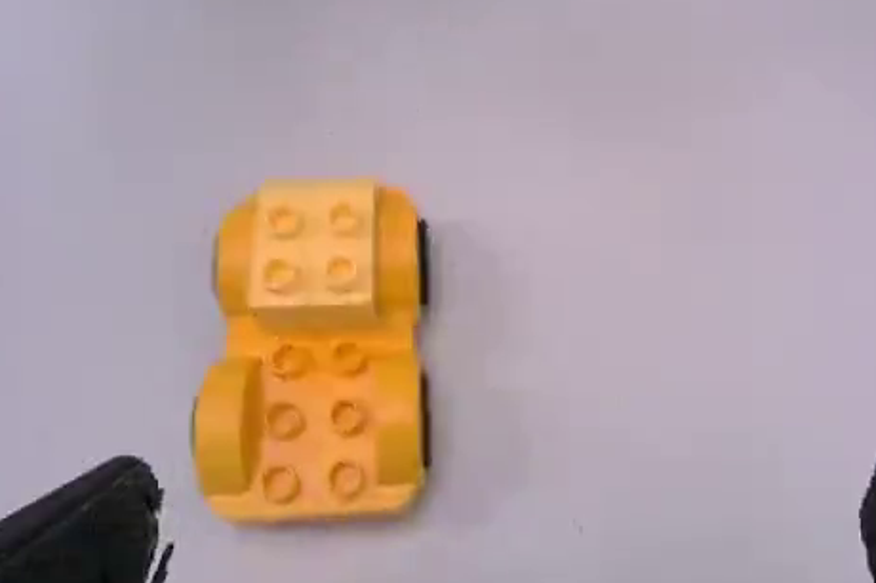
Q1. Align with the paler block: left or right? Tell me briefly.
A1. Left, as far as I can tell.

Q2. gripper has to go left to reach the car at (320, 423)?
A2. yes

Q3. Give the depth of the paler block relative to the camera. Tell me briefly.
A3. Around 194 mm.

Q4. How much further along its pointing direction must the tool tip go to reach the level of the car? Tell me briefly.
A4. 81 mm along the approach axis.

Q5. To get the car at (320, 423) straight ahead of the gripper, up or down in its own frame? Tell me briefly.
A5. The gripper should go down.

